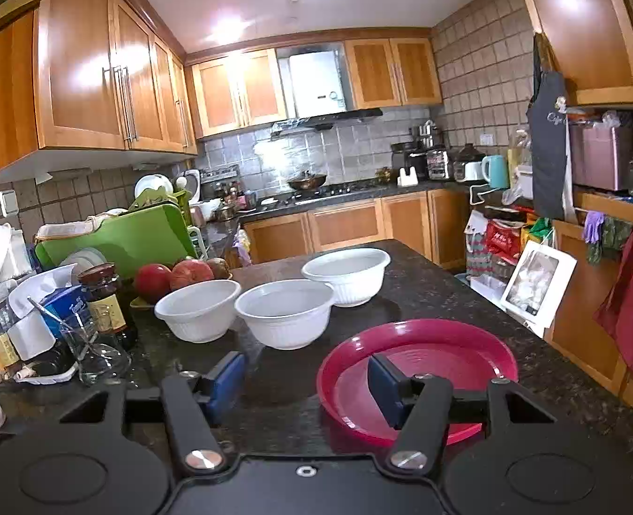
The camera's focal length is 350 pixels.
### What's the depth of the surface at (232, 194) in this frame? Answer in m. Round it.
2.74 meters

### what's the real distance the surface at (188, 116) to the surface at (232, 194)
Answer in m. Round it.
0.73 meters

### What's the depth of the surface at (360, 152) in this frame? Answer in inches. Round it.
122 inches

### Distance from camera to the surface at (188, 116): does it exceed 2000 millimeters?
yes

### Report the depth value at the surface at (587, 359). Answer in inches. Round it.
49 inches

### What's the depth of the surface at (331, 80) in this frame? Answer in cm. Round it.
260 centimeters

